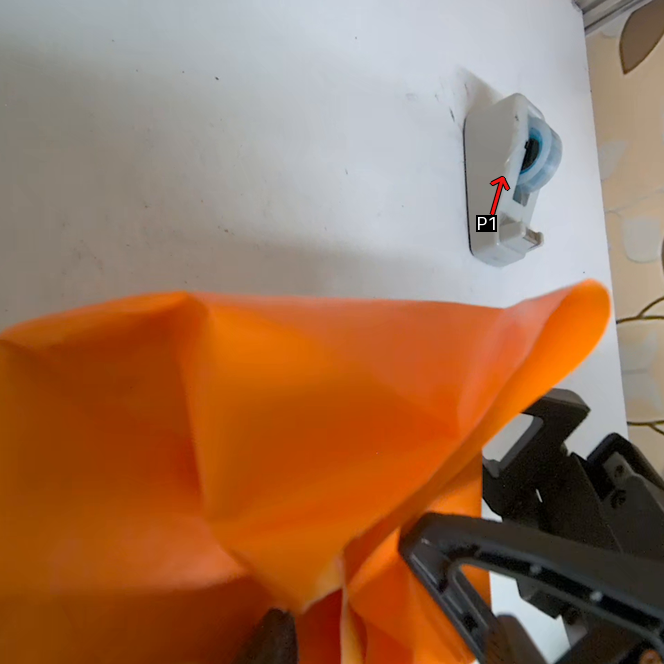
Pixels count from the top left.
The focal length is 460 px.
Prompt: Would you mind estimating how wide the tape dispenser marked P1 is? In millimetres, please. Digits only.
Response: 68

